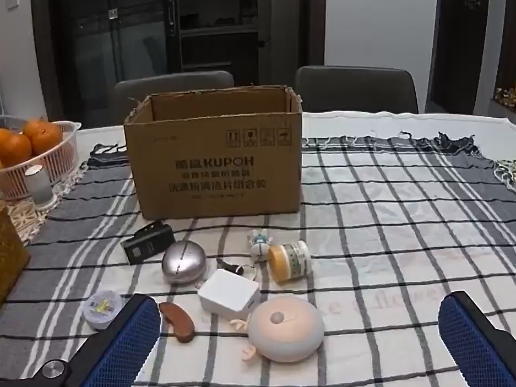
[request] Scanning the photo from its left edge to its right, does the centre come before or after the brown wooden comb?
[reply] After
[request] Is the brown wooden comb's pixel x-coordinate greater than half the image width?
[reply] No
